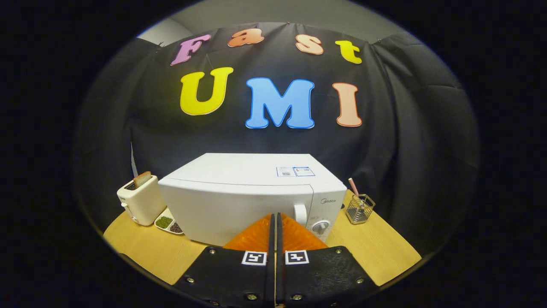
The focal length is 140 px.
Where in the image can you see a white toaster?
[140, 200]

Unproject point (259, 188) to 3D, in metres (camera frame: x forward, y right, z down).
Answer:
(0.242, -0.031, 0.058)

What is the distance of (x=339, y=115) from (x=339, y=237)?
0.65m

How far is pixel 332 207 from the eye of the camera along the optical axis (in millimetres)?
255

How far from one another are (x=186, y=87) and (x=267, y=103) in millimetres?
510

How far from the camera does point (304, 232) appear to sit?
10.3 cm

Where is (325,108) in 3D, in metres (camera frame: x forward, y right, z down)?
(0.649, 0.249, -0.299)

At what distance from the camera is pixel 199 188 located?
0.734 feet

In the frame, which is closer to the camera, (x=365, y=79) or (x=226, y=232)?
(x=226, y=232)

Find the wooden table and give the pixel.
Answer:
(141, 248)

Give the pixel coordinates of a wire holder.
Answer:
(360,208)

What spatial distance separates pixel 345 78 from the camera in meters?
0.61

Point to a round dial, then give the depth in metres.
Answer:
(320,226), 0.265 metres

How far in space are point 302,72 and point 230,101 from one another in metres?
0.42

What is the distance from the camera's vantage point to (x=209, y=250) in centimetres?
6.6

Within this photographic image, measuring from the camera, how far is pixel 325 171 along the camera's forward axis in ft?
1.07

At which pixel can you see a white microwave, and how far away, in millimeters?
[239, 196], 228 millimeters

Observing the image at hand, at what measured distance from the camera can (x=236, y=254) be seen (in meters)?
0.07

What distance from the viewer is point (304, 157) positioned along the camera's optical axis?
0.46m

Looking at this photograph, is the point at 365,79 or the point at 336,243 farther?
the point at 365,79

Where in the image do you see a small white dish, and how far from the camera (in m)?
(169, 223), 0.344 m

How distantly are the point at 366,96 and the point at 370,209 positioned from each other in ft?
2.29
